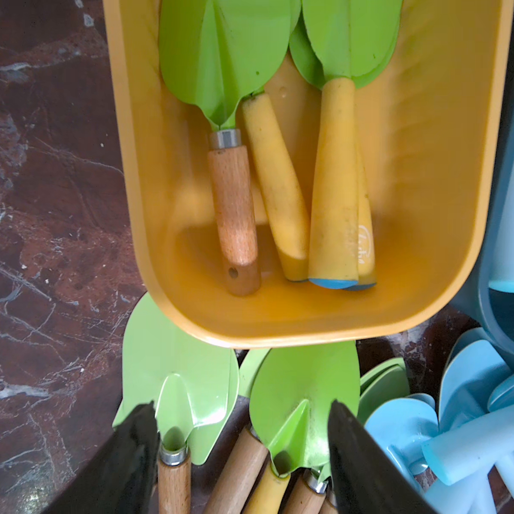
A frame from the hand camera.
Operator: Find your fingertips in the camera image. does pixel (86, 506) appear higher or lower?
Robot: Lower
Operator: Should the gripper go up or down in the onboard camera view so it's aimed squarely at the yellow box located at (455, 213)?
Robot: up
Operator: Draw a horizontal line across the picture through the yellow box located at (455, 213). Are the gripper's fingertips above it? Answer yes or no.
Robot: No
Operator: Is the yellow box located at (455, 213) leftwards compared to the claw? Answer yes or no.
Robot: No
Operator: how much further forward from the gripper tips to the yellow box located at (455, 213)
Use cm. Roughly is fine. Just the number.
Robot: 8
